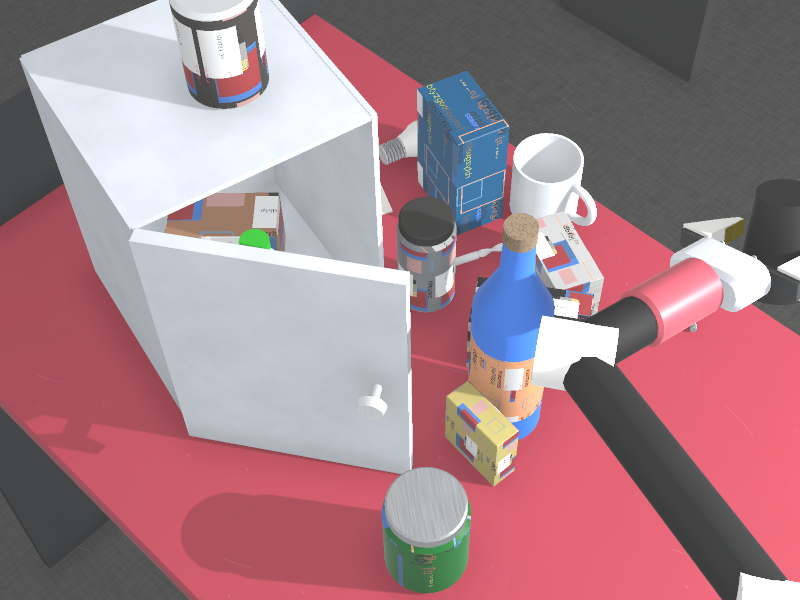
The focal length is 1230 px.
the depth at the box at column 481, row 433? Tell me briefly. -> I'd estimate 1.17 m.
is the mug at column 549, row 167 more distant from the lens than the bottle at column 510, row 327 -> yes
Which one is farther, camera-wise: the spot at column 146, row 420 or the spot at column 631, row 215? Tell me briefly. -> The spot at column 631, row 215 is the more distant one.
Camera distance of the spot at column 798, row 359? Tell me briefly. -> The camera is 1.31 m from the spot at column 798, row 359.
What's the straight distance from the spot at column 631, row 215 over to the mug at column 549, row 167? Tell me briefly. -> 0.98 m or so.
